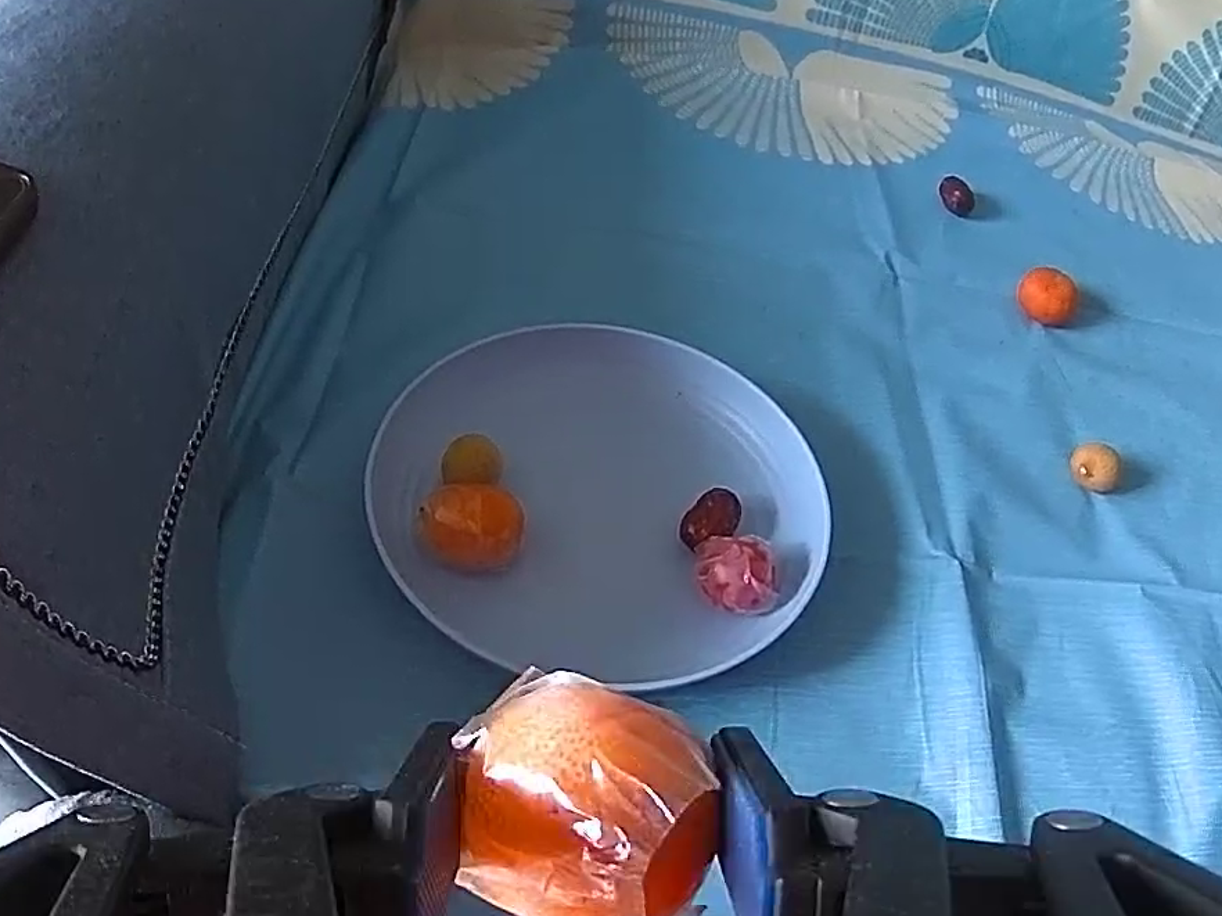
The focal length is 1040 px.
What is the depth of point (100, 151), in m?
0.35
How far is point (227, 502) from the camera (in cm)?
42.8
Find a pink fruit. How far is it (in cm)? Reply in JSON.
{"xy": [736, 571], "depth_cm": 41.1}
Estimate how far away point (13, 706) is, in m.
0.26
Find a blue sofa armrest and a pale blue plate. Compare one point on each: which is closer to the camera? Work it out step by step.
Blue sofa armrest: at (13, 571), depth ≈ 27.1 cm
Pale blue plate: at (613, 421), depth ≈ 47.9 cm
Depths: 27.1 < 47.9
Closer to the camera: blue sofa armrest
